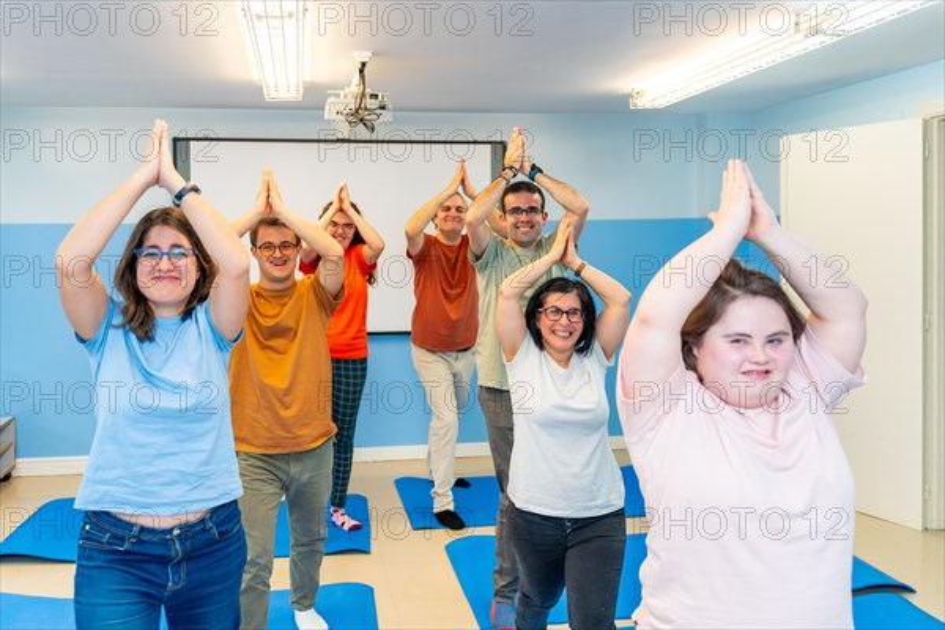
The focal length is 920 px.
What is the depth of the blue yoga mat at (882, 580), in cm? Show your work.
Edge pixels: (853, 557), (915, 592)
True size ≈ 31.6 cm
Size in pixels = sqrt((915 - 853)^2 + (592 - 557)^2) = 71 px
Distance = focal length * true size / size in pixels = 920 * 31.6 / 71 = 409.5 cm
